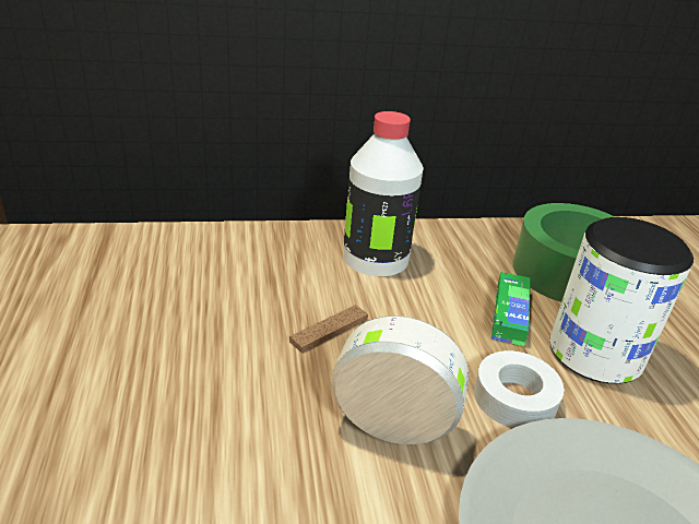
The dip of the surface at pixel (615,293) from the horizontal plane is 90 degrees.
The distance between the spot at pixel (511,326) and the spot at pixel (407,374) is 16 cm.
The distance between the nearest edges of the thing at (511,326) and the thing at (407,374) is 10 cm.
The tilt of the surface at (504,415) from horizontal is 90 degrees.
